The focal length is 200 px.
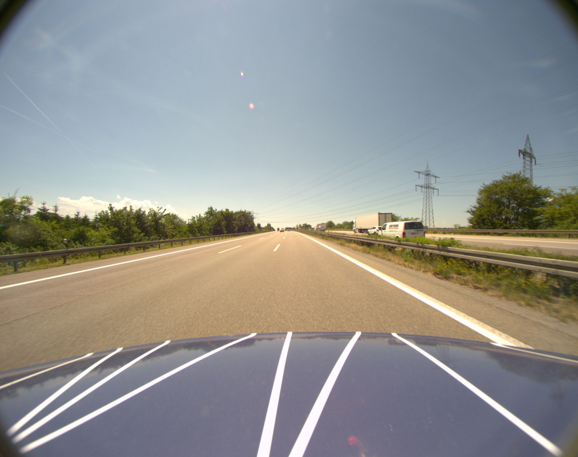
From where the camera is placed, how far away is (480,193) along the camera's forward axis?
3087 centimetres

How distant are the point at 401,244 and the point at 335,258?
3.18 meters

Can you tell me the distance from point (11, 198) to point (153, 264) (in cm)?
1263

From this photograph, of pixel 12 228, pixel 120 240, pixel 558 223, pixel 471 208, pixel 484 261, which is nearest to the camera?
pixel 484 261

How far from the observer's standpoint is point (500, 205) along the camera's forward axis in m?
26.8

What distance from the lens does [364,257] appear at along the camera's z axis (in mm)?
10923

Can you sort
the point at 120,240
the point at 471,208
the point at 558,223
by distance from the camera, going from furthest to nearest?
the point at 471,208
the point at 558,223
the point at 120,240

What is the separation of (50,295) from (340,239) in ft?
66.3

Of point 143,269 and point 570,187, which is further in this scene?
point 570,187

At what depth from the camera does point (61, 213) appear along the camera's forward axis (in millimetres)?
28524

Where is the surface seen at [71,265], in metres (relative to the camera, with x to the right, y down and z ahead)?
(-11.72, 1.88, 10.89)

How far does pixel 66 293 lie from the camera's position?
592 cm

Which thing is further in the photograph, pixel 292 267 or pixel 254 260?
pixel 254 260

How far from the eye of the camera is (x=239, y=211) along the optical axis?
78.8 metres

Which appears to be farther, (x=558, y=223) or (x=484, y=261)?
(x=558, y=223)

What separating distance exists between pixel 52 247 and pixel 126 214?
7.27 m

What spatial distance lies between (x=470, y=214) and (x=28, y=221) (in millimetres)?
46791

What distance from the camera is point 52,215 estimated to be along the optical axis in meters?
24.4

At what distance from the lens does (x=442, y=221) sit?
13265 millimetres

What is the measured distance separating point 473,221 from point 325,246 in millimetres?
26335

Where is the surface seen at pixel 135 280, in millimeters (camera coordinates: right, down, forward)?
(-5535, 1765, 7242)

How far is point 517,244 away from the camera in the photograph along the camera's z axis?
14736 millimetres

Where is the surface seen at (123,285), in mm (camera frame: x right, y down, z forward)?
(-5383, 1770, 6554)
